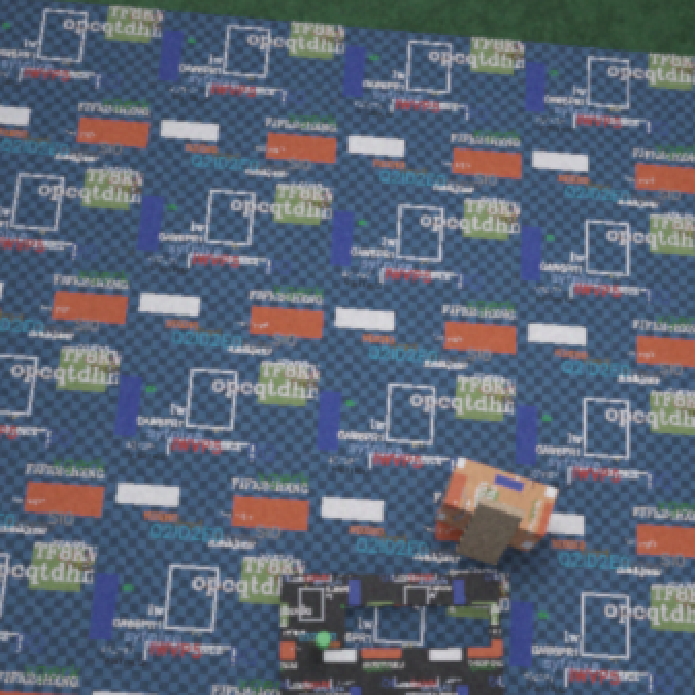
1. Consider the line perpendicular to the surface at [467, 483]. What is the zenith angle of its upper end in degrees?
1 degree
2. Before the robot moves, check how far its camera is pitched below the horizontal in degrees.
70 degrees
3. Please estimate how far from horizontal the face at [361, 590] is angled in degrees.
0 degrees
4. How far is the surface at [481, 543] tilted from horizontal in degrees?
79 degrees
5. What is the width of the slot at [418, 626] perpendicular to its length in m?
0.04 m
